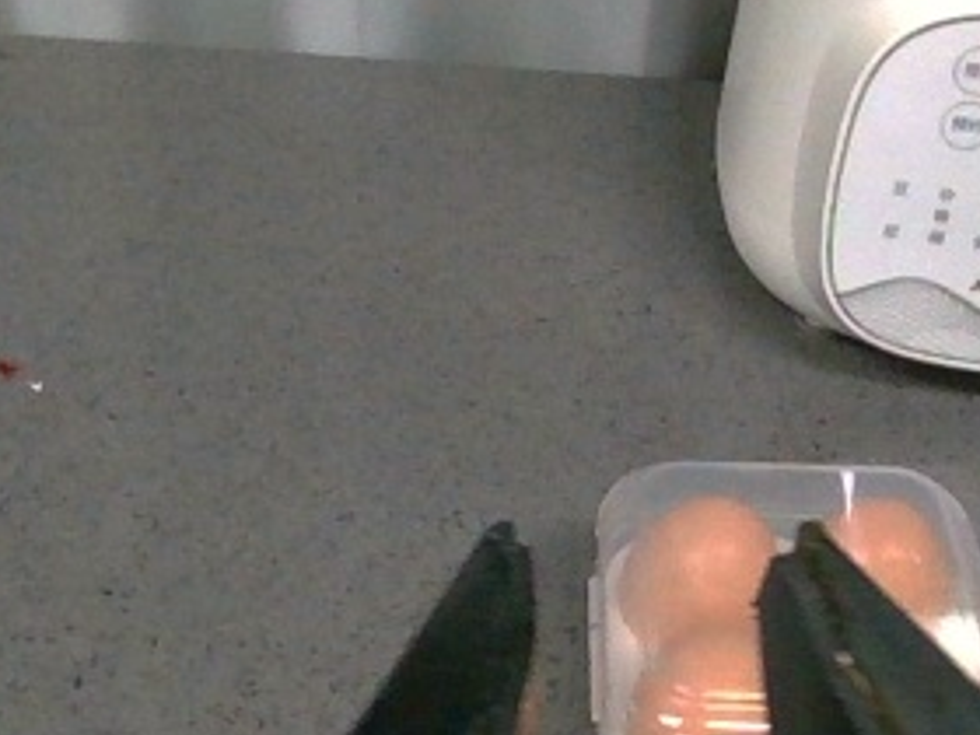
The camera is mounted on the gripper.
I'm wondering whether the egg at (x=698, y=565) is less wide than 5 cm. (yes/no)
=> Yes.
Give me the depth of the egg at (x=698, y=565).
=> 34.8 cm.
